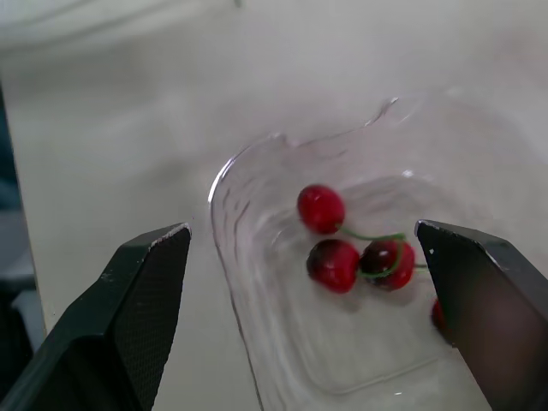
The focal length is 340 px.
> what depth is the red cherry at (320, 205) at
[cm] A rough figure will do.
20 cm
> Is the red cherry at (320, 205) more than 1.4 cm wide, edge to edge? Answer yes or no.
Yes
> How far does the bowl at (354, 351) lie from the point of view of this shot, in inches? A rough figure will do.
8 in
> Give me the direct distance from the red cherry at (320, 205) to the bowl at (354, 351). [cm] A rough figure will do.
9 cm
